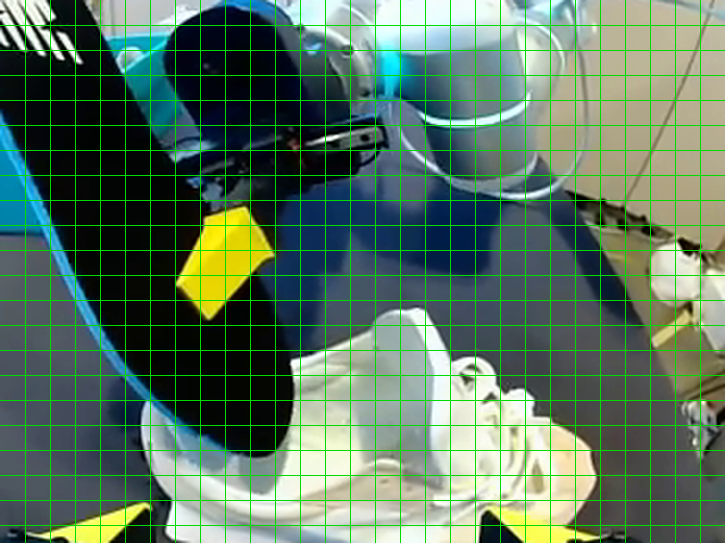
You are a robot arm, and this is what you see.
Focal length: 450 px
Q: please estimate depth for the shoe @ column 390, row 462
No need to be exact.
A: 18 cm
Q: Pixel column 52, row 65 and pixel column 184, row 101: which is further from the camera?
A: pixel column 184, row 101
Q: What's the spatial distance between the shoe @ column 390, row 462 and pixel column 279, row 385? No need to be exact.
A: 7 cm
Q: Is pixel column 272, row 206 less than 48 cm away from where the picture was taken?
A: yes
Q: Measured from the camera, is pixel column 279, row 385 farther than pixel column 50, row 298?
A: no
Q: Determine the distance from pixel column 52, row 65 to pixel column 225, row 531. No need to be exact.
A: 25 cm
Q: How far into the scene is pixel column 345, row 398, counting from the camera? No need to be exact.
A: 24 cm
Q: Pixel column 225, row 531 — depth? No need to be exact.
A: 23 cm
